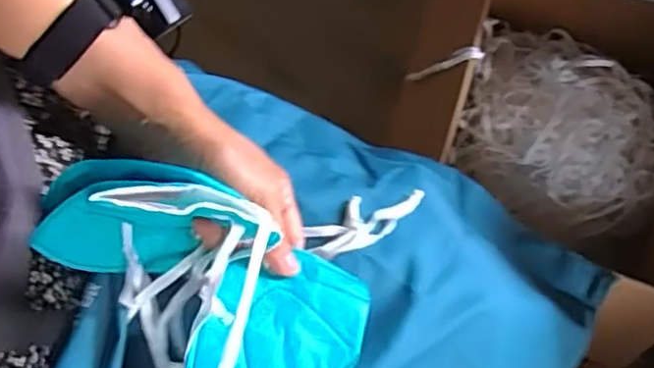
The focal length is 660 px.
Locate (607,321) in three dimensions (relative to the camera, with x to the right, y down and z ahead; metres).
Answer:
(0.283, 0.140, 0.692)

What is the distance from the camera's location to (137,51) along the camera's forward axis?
39.2cm

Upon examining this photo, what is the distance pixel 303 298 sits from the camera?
1.434 feet

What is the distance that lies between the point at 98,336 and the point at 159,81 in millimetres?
169

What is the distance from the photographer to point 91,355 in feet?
1.371

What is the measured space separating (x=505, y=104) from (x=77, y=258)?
1.785ft

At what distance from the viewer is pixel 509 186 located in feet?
2.516

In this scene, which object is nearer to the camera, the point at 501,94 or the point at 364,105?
the point at 501,94

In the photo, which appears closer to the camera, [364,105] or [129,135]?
[129,135]

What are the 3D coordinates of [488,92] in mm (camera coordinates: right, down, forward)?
(194, -110, 820)

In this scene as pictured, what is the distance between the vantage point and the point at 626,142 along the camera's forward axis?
0.766 m

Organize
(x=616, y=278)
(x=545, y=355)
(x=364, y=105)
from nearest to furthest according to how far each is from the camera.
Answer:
(x=545, y=355)
(x=616, y=278)
(x=364, y=105)

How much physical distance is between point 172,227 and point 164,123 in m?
0.068

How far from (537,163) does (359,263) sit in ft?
1.149

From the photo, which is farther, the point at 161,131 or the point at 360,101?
the point at 360,101

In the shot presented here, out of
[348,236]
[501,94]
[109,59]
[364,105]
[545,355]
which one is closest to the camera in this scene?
[109,59]

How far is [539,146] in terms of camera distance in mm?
753

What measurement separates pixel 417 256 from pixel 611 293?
27.1cm

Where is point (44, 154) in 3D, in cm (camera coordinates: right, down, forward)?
(-17.1, -1.8, 39.3)

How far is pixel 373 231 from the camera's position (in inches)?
19.46

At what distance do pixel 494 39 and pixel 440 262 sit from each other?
425 mm

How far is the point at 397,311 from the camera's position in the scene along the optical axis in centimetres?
47.9

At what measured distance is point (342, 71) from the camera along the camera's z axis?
111.1cm
